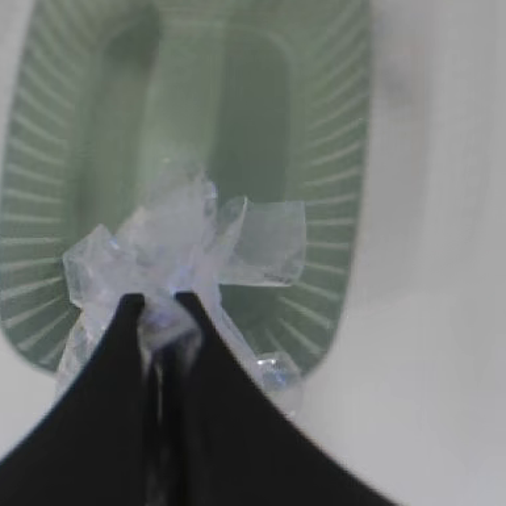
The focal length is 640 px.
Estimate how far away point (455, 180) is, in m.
0.36
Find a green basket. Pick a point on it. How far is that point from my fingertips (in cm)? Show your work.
Where the fingertips would meet: at (155, 312), depth ~ 12.1 cm
Green basket: at (199, 34), depth ~ 37.3 cm
Forward = object depth - fingertip depth = 37.3 - 12.1 = 25.2 cm
Right of the fingertips ~ 2.3 cm
Down from the fingertips ~ -10.8 cm
Distance = sqrt(forward**2 + right**2 + down**2) = sqrt(25.2**2 + 2.3**2 + (-10.8)**2) = 27.5 cm
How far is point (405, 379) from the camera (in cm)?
35.0
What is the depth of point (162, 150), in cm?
36.9
